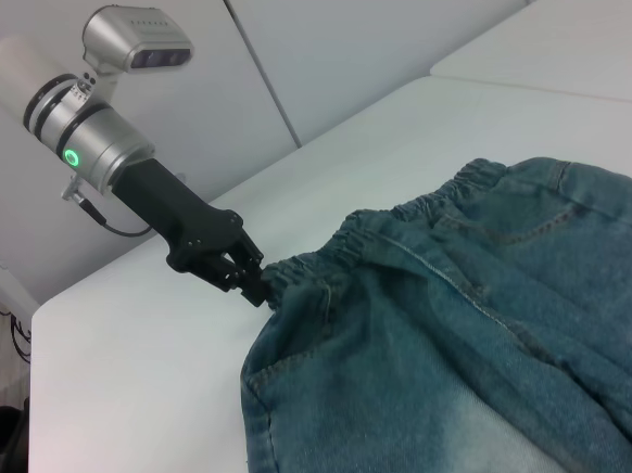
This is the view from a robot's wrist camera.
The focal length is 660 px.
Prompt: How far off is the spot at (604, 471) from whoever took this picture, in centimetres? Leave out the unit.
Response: 29.9

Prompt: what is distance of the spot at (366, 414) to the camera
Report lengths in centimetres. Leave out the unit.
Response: 39.9

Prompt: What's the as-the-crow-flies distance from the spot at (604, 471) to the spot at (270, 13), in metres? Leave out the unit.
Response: 0.666

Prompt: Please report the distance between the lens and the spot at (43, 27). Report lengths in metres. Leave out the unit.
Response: 0.706

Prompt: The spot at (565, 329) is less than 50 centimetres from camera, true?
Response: yes

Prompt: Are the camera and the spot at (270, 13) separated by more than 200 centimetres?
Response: no

